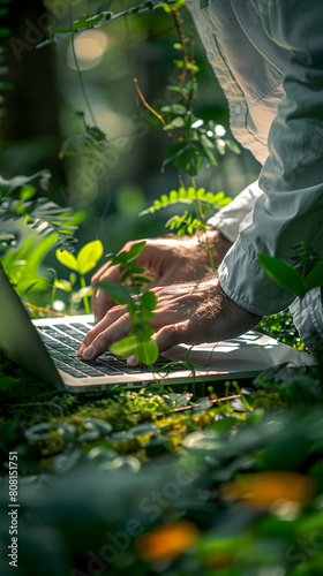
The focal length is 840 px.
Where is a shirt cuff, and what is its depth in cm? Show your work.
Location: (246, 285)
Endpoints: (224, 258), (280, 311)
Apparent span = √((280 - 224)² + (311 - 258)²) = 77 px
Real span ≈ 7.4 cm
Depth = focal length · real span / apparent span = 840 · 7.4 / 77 = 80.7 cm
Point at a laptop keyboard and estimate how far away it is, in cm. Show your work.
Location: (74, 364)
Endpoints: (37, 330), (186, 369)
Apparent span = √((186 - 37)² + (369 - 330)²) = 154 px
Real span ≈ 15.8 cm
Depth = focal length · real span / apparent span = 840 · 15.8 / 154 = 86.2 cm
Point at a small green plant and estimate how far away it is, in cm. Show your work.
Location: (134, 307)
Endpoints: (126, 251), (142, 363)
Apparent span = √((142 - 126)² + (363 - 251)²) = 113 px
Real span ≈ 9.0 cm
Depth = focal length · real span / apparent span = 840 · 9.0 / 113 = 66.9 cm
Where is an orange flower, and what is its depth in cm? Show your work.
Location: (270, 489)
Endpoints: (219, 490), (315, 487)
Apparent span = √((315 - 219)² + (490 - 487)²) = 96 px
Real span ≈ 5.4 cm
Depth = focal length · real span / apparent span = 840 · 5.4 / 96 = 47.2 cm
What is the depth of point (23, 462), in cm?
54.9
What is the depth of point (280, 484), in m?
0.472
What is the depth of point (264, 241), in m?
0.782
